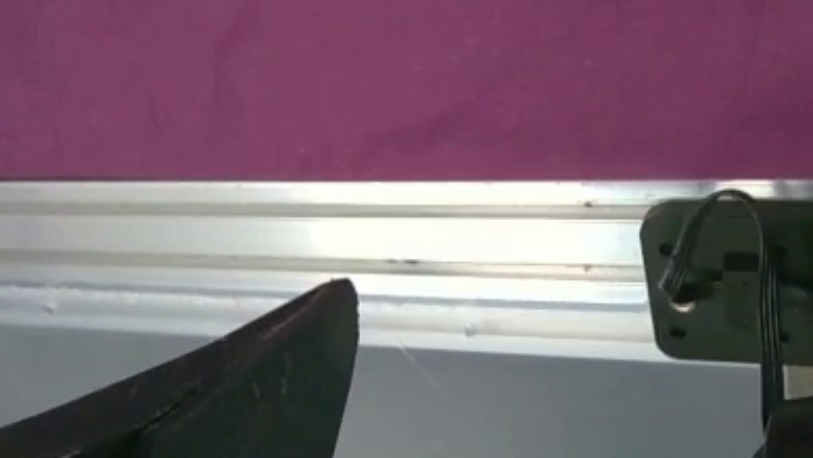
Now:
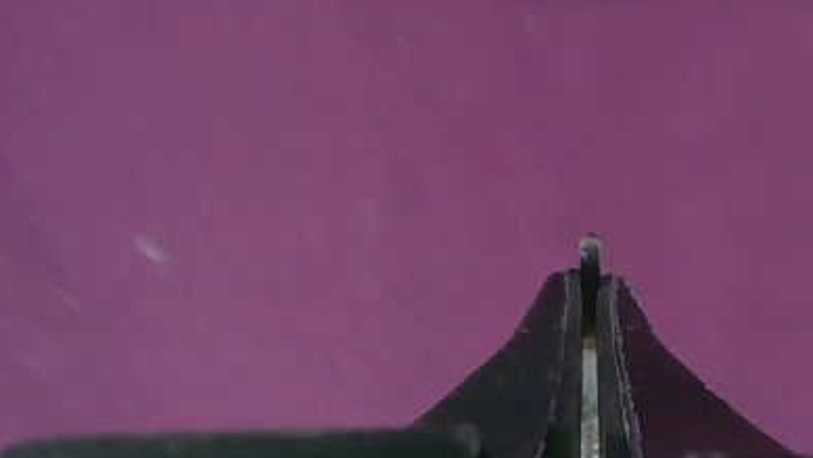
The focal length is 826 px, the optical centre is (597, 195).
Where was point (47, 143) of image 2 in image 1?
out of view
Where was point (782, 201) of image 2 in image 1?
out of view
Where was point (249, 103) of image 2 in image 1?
out of view
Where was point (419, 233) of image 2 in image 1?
out of view
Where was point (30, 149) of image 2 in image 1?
out of view
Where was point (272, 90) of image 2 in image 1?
out of view
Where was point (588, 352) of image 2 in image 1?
on the gripper
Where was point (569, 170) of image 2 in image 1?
out of view
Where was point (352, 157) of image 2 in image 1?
out of view
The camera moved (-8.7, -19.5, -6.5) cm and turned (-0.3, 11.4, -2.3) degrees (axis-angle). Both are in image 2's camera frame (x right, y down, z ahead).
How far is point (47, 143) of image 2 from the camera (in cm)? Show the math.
Match in image 1: out of view, so can't triangulate
Depth by eye ≈ 25.3 cm
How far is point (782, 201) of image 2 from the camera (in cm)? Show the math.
Match in image 1: out of view, so can't triangulate
Depth by eye ≈ 24.1 cm
